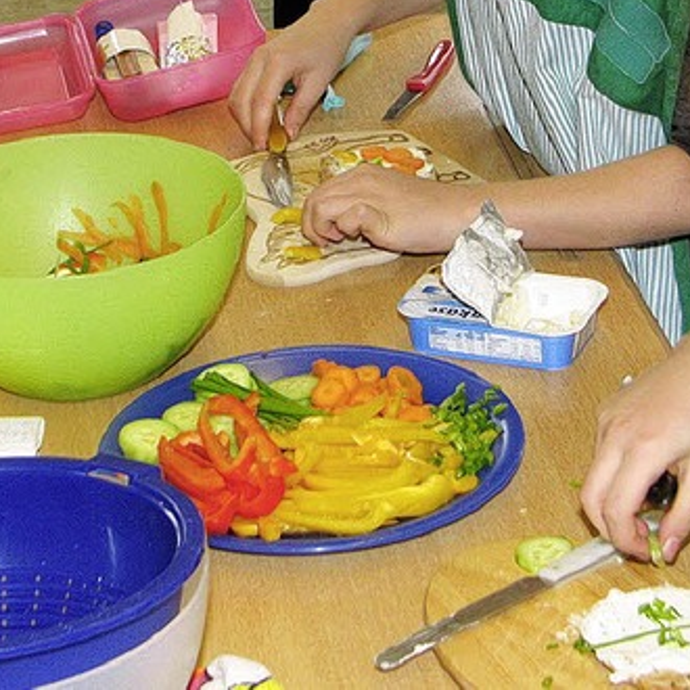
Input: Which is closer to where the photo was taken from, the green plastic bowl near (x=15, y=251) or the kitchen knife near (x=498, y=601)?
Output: the kitchen knife
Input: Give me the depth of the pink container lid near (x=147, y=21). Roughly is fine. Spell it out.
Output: two hundred twenty-four centimetres
